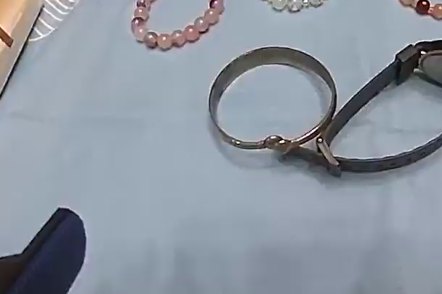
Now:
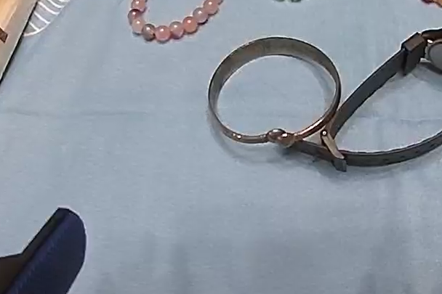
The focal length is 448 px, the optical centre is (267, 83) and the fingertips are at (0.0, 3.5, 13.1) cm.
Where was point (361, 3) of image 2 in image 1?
[357, 15]
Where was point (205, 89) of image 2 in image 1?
[205, 97]
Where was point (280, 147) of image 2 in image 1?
[277, 153]
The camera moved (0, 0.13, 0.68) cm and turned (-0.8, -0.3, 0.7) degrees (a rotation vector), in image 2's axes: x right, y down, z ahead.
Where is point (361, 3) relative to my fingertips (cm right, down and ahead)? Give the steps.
Same point in image 1: (357, 15)
Lens distortion: small
With the camera's turn undone = (357, 15) rotated by (0.8, 0.3, -0.7) degrees = (359, 7)
Parallax in y = 7 - 3 = 4 px, too small to triangulate
Depth by eye ≈ 23.4 cm
Right of the camera ≈ 5.1 cm
Down from the camera ≈ -4.3 cm
Offset = (right, down, depth) - fingertips = (5.1, -4.3, 23.4) - (0.0, 3.5, 13.1) = (5.1, -7.8, 10.3) cm
Between the fingers? no
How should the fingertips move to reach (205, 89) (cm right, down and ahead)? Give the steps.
Same point in image 1: (205, 97)
Lens distortion: small
With the camera's turn undone = (205, 97) rotated by (0.8, 0.3, -0.7) degrees = (208, 91)
Parallax in x = 208 - 205 = 3 px, too small to triangulate
Depth by eye ≈ 21.5 cm
Right of the camera = (x - centre x) × depth / focal length = (205 - 267) × 21.5 / 448 = -3.0 cm
Down from the camera = (y - centre y) × depth / focal length = (89 - 83) × 21.5 / 448 = 0.3 cm
Offset = (right, down, depth) - fingertips = (-3.0, 0.3, 21.5) - (0.0, 3.5, 13.1) = (-3.0, -3.2, 8.4) cm
Between the fingers? no
